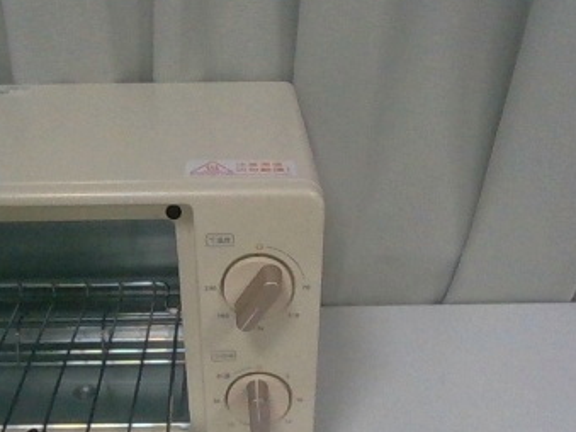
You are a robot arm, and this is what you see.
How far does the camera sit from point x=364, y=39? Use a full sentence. The photo places point x=364, y=39 at a depth of 47.8 centimetres.
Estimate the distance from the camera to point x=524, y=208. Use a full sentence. Point x=524, y=208 is at a depth of 54.6 centimetres.
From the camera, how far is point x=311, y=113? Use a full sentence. The camera's distance to point x=311, y=113 comes out to 50.2 centimetres.
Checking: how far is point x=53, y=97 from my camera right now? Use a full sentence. The camera's distance to point x=53, y=97 comes out to 45.4 centimetres.
